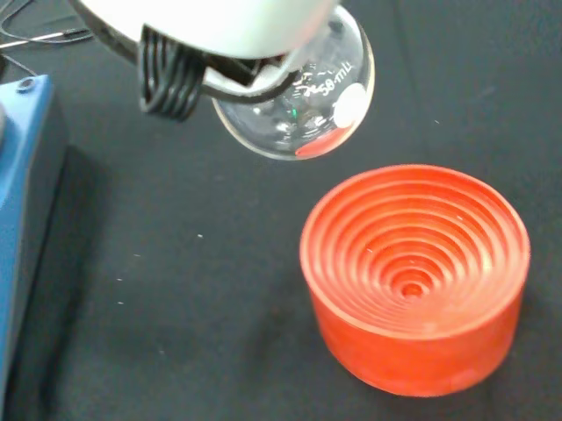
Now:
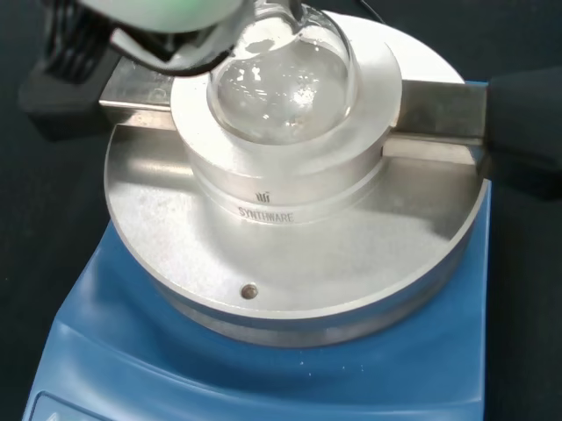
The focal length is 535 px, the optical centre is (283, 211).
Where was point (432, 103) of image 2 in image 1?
out of view
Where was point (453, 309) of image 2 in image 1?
out of view
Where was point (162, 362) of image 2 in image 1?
out of view
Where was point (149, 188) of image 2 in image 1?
out of view
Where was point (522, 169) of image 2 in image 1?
out of view
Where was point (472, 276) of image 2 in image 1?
[1, 175]
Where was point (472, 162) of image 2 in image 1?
out of view
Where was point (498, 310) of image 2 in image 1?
[88, 214]
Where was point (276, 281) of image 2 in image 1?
out of view
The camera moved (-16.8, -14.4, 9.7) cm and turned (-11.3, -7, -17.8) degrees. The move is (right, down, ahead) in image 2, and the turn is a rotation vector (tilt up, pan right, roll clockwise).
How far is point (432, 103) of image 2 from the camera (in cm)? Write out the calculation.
Same point in image 1: out of view, so can't triangulate
Estimated depth ~ 17.7 cm
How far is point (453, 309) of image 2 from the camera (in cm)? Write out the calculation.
Same point in image 1: out of view, so can't triangulate
Estimated depth ~ 19.8 cm
